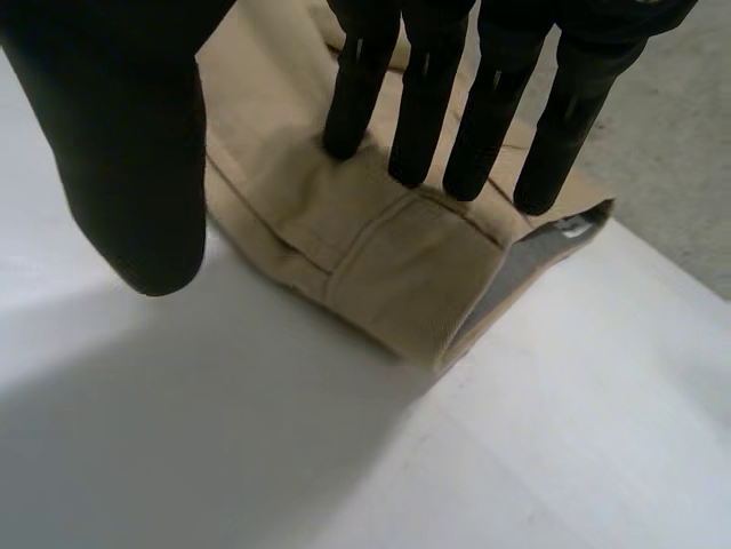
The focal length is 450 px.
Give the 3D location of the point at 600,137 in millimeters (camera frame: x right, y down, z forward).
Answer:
(307, -171, 575)

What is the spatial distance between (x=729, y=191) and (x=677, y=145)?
0.078 meters

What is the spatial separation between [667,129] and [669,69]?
6.8 centimetres

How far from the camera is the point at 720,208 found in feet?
1.746

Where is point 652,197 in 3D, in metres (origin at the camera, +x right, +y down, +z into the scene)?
(0.369, -0.093, 0.565)

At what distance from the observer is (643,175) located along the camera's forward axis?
0.563m

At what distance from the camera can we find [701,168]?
531 millimetres

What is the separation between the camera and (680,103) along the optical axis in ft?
1.721

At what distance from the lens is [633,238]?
0.565 m

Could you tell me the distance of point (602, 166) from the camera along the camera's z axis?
0.583 meters

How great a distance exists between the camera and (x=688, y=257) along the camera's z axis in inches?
22.16

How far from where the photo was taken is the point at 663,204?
56.1 centimetres

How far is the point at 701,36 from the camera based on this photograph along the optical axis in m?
0.499

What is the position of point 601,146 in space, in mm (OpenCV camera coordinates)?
(310, -160, 578)
